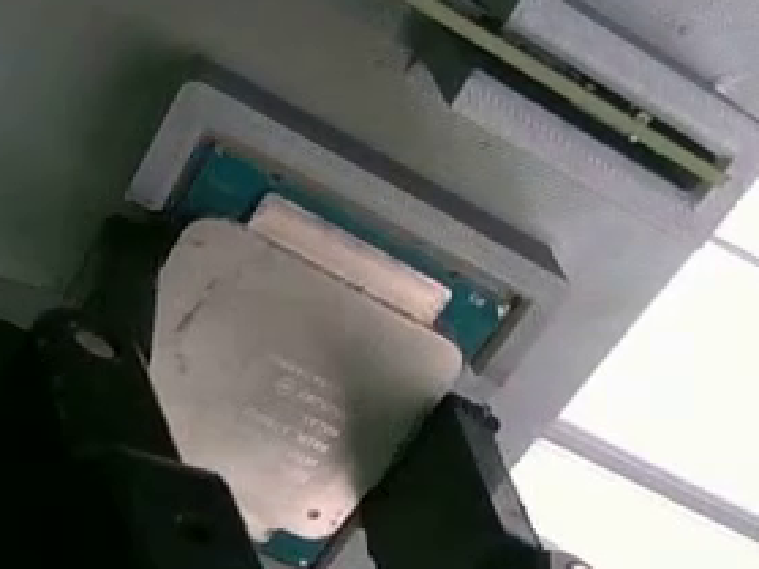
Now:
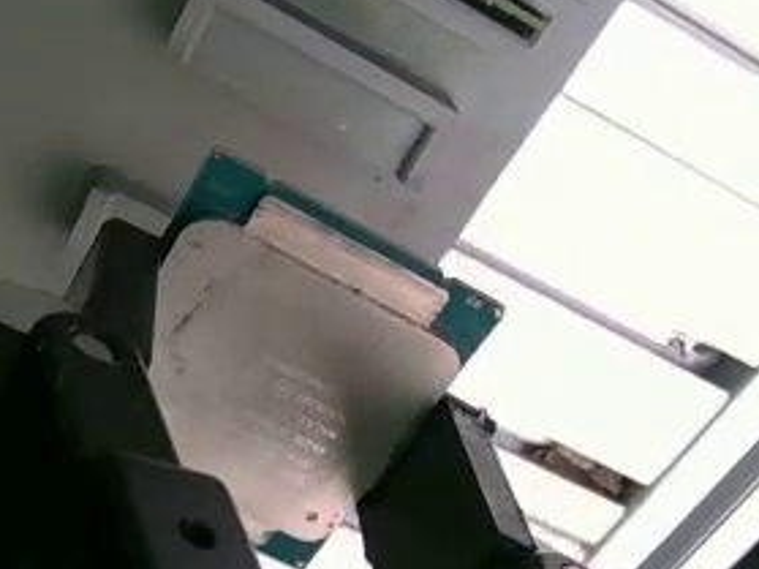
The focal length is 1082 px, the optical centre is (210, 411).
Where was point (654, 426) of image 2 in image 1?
out of view
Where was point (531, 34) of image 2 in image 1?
[696, 185]
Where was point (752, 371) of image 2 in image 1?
out of view
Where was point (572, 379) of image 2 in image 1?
out of view
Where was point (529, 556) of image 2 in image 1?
on the gripper
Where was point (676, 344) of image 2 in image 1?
out of view
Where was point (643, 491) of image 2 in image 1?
out of view
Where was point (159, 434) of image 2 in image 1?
on the gripper
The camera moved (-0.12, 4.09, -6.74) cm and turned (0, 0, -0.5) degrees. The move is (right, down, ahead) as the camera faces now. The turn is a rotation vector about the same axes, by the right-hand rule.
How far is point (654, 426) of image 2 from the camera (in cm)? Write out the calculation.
Match in image 1: out of view, so can't triangulate
Depth ≈ 26.6 cm
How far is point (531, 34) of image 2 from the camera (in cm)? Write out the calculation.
Match in image 1: (696, 185)
Lens distortion: small
Corrected for the turn = (696, 185) rotated by (0, 0, 0.5) degrees = (698, 189)
Shift in x = 698 − 531 = 167 px
Pixels from centre = 698 − 210 = 488 px
Depth = (focal length × move right − pixels from centre × move ahead) ÷ shift = (1082 × (-0.12) − 488 × (-6.74)) ÷ 167 = (-129.84 − (-3289.12)) ÷ 167 = 3159.28 ÷ 167 = 18.9 cm
